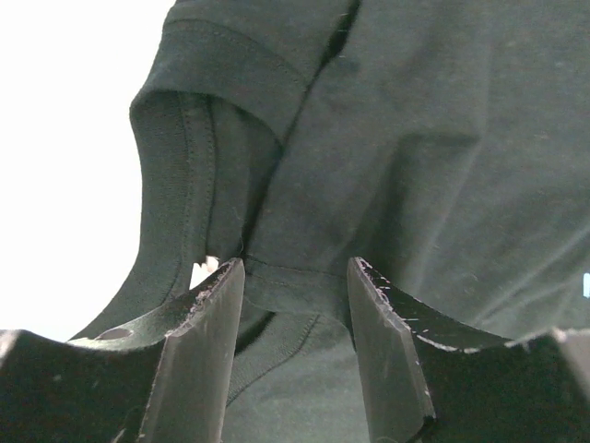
- Using depth, how far is the spot at 470,234 from the spot at 12,113?
[A] 1713mm [B] 190mm [C] 395mm [D] 823mm
- B
- Estimate depth: the spot at 250,108.
[A] 125mm [B] 28mm [C] 46mm [D] 76mm
- A
- Less than 100mm between the lens and the spot at 470,234?
[A] No [B] Yes
- A
- Compute the norm of the vector from the spot at 214,196 to the spot at 76,283.
[A] 34mm [B] 282mm [C] 68mm [D] 139mm
- C
- Can you estimate how far the spot at 250,108 is from the spot at 11,110?
[A] 161mm [B] 79mm
- B
- How far into the scene is the spot at 76,283, counting from the camera?
[A] 37mm [B] 59mm [C] 146mm [D] 93mm
- C
